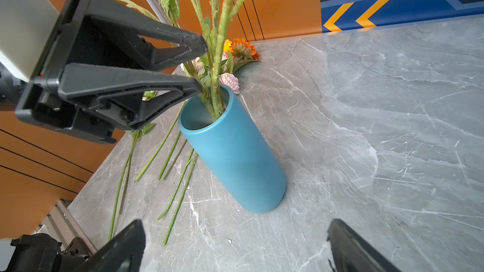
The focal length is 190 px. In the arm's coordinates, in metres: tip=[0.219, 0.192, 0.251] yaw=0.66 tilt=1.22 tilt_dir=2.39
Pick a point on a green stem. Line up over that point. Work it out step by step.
Green stem: pixel (165, 241)
Going straight down, the gripper lands at: (304, 269)
Gap right in the image ≈ -0.258 m
Gap up in the image ≈ 0.053 m
Image right, in the arm's axes = (cos(yaw), sin(yaw)) = (cos(0.66), sin(0.66)) = (0.790, 0.613)
Image up, in the arm's axes = (-sin(yaw), cos(yaw)) = (-0.613, 0.790)
Move = gap right × image right + gap up × image up = -0.258 × (0.790, 0.613) + 0.053 × (-0.613, 0.790) = (-0.236, -0.116) m
Target = tip + move = (0.219, 0.192) + (-0.236, -0.116) = (-0.017, 0.076) m
Length of the move = √((-0.236)² + (-0.116)²) = 0.263 m
Lined up already (within 0.02 m)? 0.263 ≥ 0.02, so no
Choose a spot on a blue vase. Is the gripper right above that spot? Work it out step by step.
Blue vase: pixel (229, 143)
Going straight down, the gripper lands at: (304, 269)
Gap right in the image ≈ -0.029 m
Gap up in the image ≈ 0.092 m
Image right, in the arm's axes = (cos(yaw), sin(yaw)) = (cos(0.66), sin(0.66)) = (0.790, 0.613)
Image up, in the arm's axes = (-sin(yaw), cos(yaw)) = (-0.613, 0.790)
Move = gap right × image right + gap up × image up = -0.029 × (0.790, 0.613) + 0.092 × (-0.613, 0.790) = (-0.079, 0.055) m
Target = tip + move = (0.219, 0.192) + (-0.079, 0.055) = (0.140, 0.247) m
Length of the move = √((-0.079)² + 0.055²) = 0.096 m
Lined up (within 0.02 m)? 0.096 ≥ 0.02, so no
